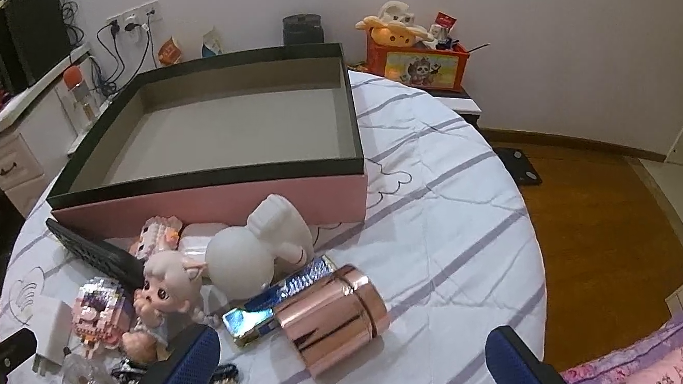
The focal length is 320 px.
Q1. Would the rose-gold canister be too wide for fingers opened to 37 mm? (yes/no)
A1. yes

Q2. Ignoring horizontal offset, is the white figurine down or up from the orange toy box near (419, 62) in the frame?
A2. down

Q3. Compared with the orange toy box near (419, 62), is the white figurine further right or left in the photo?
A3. left

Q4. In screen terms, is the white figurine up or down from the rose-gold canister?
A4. up

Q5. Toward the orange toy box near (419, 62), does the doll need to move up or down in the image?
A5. up

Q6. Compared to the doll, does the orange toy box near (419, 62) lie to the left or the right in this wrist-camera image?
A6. right

